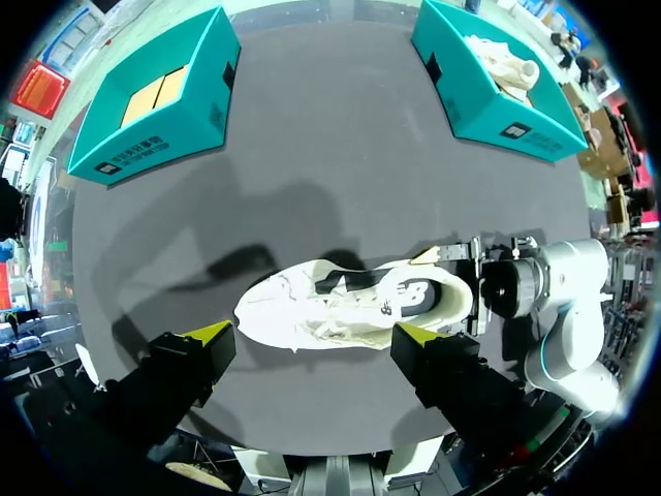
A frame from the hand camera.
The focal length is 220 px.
Q: Could you estimate how far the spot at 485,315 is from the camera (mm)? Format: JSON
A: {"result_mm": 217}
Q: Where along the depth axis is the spot at 239,245, counting from the camera (mm)? Format: JSON
A: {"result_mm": 310}
Q: Straight-line distance, the spot at 399,217 to the spot at 317,214 (mm)? Format: JSON
A: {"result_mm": 118}
Q: Give an estimate of the distance between the spot at 338,405 and the spot at 474,160. [mm] Format: JSON
A: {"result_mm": 488}
Q: Tell me the distance between the spot at 313,123 and the spot at 239,245. [mm] Format: JSON
A: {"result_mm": 222}
Q: Give me the depth of the spot at 338,405. [mm] Format: JSON
A: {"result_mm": 301}
